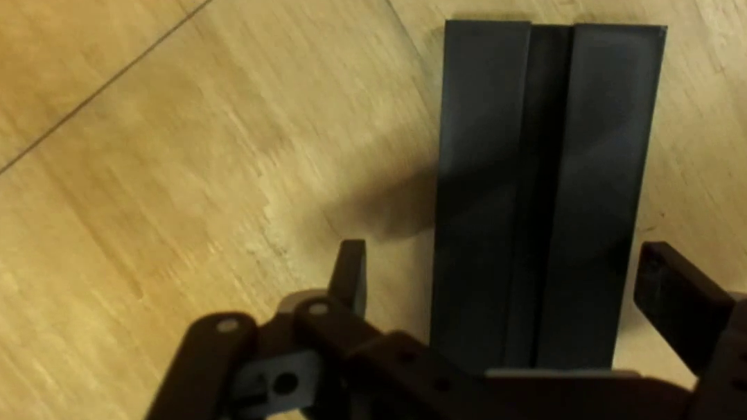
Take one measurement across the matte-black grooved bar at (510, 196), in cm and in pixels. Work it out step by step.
True size ≈ 6.1 cm
Endpoints: (436, 192), (637, 203)
Size in pixels = √((637 - 436)² + (203 - 192)²) = 201 px
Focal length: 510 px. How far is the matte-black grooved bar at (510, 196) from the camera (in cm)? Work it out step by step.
Depth = focal length × true size / size in pixels = 510 × 6.1 / 201 = 15.5 cm
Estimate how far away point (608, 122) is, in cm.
14.8
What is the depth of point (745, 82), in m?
0.155
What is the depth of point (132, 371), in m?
0.223
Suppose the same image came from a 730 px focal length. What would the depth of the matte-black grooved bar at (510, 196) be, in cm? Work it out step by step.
Depth = focal length × true size / size in pixels = 730 × 6.1 / 201 = 22.2 cm
